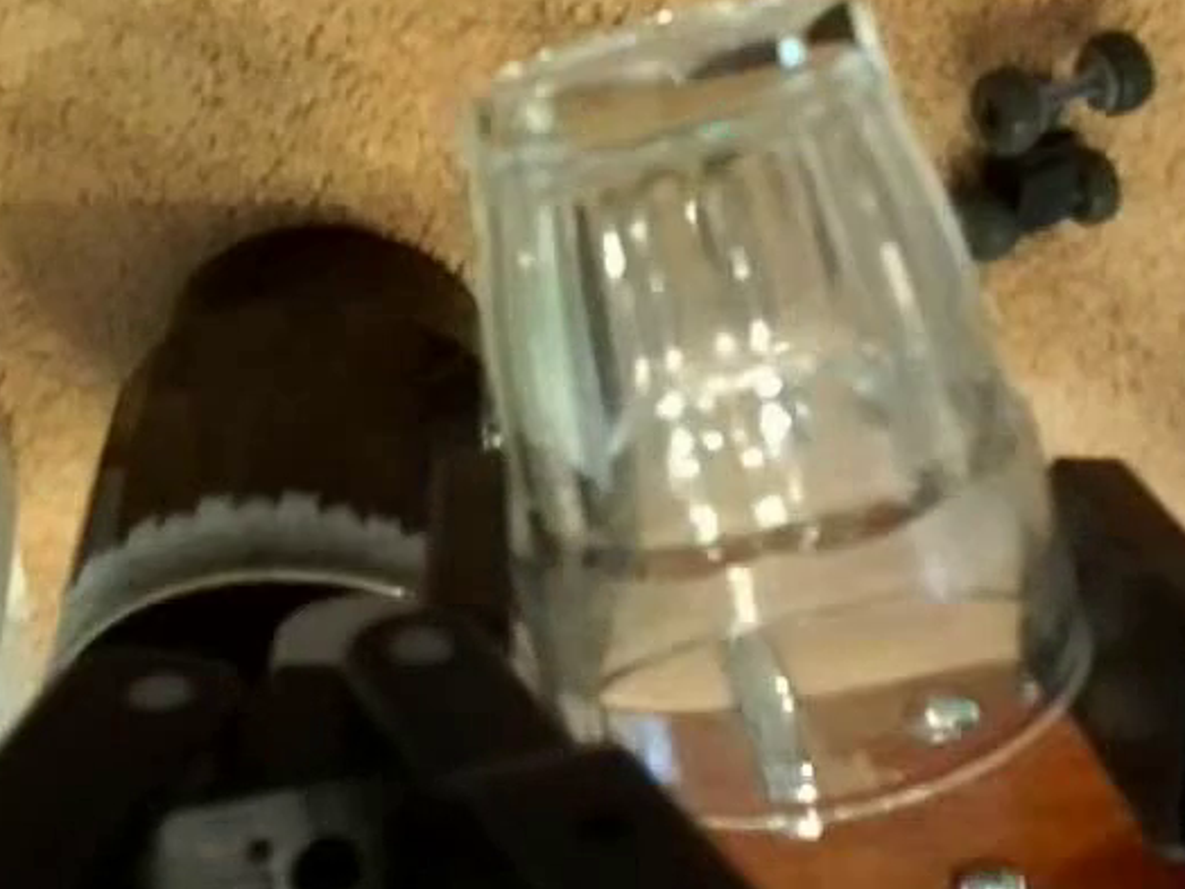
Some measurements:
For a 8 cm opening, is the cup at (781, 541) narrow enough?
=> yes
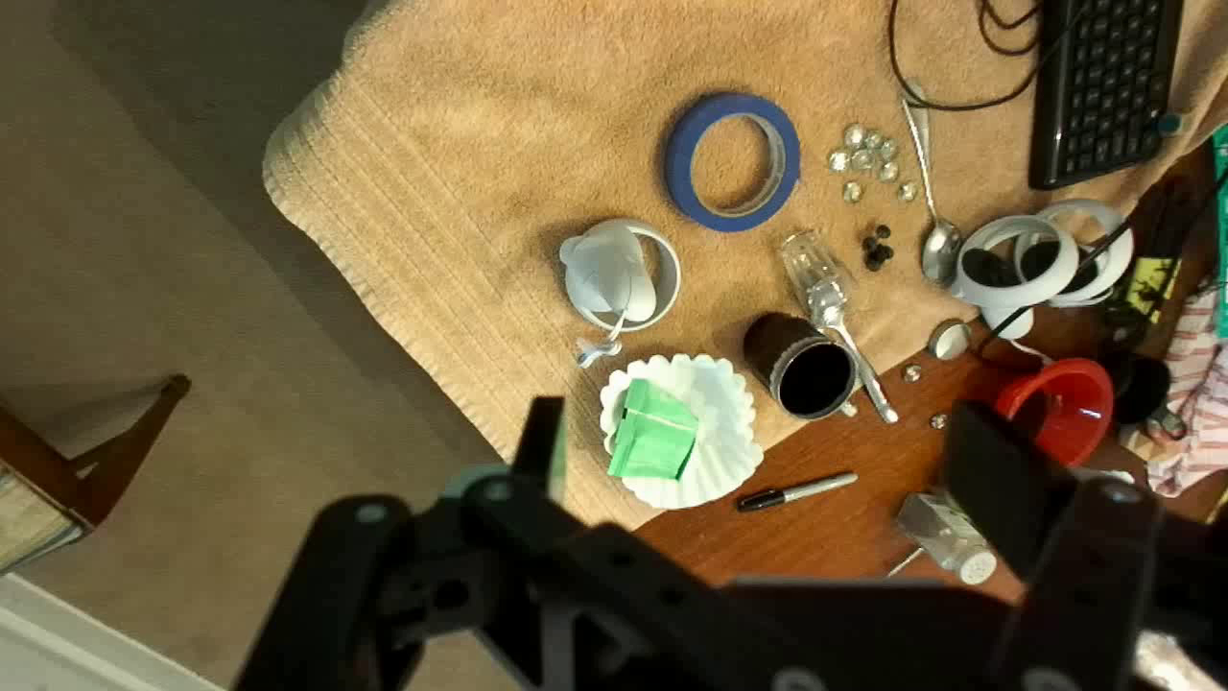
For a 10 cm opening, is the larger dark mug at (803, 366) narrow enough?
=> yes
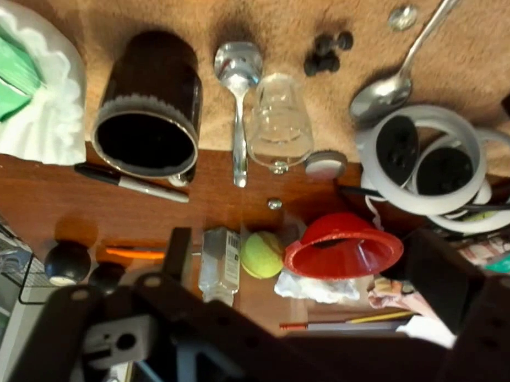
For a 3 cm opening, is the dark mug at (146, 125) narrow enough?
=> no
